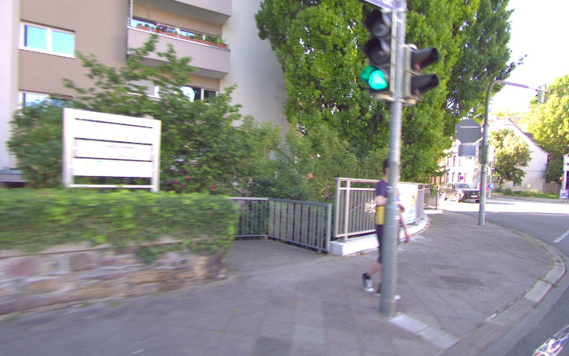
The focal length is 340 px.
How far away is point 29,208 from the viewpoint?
2.94m

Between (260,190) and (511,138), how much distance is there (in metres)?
52.3

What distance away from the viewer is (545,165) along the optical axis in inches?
2100

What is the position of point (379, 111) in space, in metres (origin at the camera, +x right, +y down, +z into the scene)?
(3.31, -2.25, 11.93)

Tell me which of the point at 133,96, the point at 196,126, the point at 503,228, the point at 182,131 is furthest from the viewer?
the point at 503,228

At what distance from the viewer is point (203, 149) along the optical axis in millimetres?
7260

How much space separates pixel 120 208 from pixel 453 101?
15.5 meters

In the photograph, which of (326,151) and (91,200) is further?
(326,151)

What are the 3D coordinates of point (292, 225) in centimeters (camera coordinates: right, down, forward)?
(16, 93, 693)

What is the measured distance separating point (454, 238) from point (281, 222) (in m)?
4.23

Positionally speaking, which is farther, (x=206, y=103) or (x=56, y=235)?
(x=206, y=103)

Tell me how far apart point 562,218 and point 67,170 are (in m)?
18.2

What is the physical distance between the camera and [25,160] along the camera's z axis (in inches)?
204

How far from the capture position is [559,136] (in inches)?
2163

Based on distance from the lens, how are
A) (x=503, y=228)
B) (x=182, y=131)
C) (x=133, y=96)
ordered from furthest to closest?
(x=503, y=228)
(x=182, y=131)
(x=133, y=96)

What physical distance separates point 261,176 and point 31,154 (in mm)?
4678

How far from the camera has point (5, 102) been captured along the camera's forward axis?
498 inches

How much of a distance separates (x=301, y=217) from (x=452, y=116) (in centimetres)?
1058

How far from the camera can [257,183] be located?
8.85 m

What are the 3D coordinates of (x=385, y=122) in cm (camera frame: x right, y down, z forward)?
(353, -186, 1193)

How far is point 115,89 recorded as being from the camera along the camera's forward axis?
5632mm

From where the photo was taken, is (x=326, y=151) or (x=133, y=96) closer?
(x=133, y=96)

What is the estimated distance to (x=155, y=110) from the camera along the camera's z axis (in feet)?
20.2
